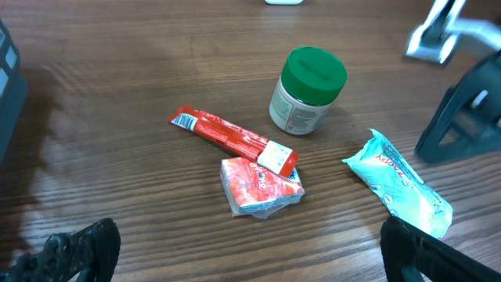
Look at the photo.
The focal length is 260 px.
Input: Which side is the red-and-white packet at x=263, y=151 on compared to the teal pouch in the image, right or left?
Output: left
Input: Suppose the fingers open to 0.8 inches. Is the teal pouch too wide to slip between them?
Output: Yes
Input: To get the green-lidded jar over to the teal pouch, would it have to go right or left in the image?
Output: right
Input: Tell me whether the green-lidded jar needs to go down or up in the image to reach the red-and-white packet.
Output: down
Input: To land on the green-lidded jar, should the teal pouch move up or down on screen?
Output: up
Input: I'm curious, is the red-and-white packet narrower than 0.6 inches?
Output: No
